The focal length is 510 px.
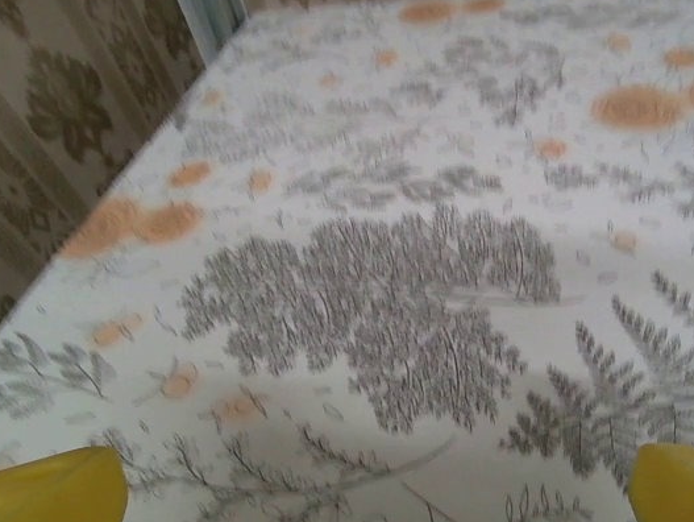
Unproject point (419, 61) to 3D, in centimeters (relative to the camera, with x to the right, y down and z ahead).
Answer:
(4.6, -12.6, 32.8)

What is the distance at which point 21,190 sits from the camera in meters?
0.318

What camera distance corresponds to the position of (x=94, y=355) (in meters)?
0.214

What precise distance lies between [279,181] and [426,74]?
11.9 cm

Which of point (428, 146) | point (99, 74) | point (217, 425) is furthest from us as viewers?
point (99, 74)

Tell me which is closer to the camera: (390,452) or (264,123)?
(390,452)

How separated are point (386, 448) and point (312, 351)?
4.8 centimetres

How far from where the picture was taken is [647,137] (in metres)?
0.237

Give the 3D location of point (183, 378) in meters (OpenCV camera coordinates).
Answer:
(-0.062, 0.045, 0.197)

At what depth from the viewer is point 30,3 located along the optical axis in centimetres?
31.9

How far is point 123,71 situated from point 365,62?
186 mm

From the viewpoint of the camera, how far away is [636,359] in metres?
0.164

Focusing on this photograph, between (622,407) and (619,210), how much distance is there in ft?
0.300

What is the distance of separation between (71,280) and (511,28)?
0.985 ft

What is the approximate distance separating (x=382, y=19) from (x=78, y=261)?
0.881ft

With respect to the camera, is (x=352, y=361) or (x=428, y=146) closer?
(x=352, y=361)

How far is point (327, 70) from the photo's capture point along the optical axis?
343 mm

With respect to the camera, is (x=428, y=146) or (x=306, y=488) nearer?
(x=306, y=488)

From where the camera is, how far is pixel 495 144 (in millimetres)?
256

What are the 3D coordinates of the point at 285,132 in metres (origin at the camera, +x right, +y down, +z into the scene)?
(-0.036, -0.074, 0.302)

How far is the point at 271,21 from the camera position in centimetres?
42.0

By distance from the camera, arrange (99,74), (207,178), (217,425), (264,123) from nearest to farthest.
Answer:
(217,425) < (207,178) < (264,123) < (99,74)

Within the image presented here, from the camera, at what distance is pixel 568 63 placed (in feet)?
0.961
